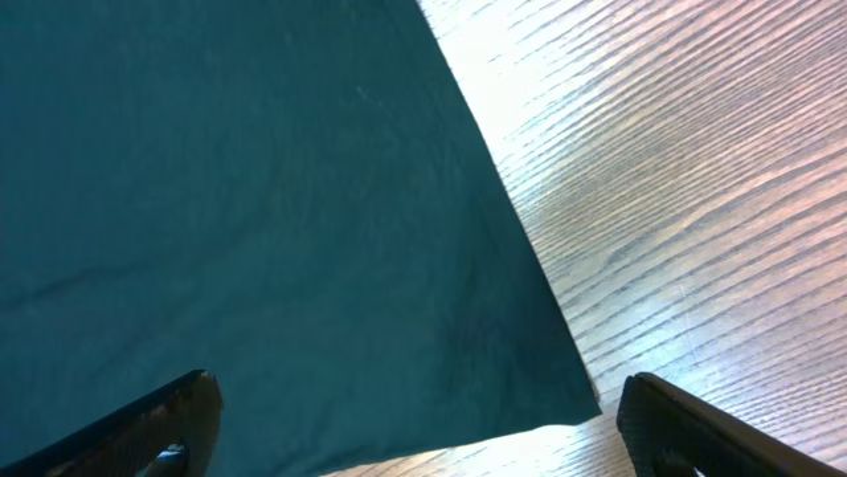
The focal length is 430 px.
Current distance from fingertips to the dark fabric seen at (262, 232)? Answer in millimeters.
241

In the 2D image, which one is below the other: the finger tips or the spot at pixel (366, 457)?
the spot at pixel (366, 457)

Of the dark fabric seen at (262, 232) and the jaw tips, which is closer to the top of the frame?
the dark fabric seen at (262, 232)

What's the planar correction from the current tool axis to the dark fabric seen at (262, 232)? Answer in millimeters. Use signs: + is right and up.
-113, -53

